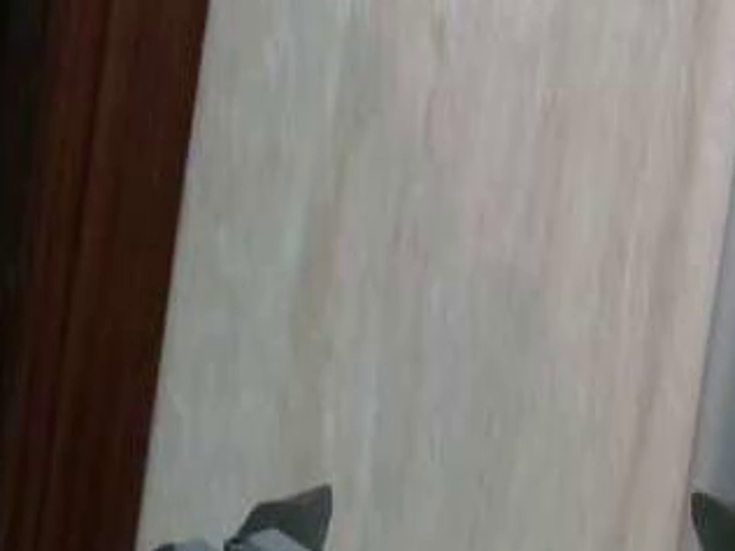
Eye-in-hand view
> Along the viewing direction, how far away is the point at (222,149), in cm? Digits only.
40.2
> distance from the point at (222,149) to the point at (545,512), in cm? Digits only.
32.0
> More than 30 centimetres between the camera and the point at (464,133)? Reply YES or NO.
YES
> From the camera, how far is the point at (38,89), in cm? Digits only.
35.6
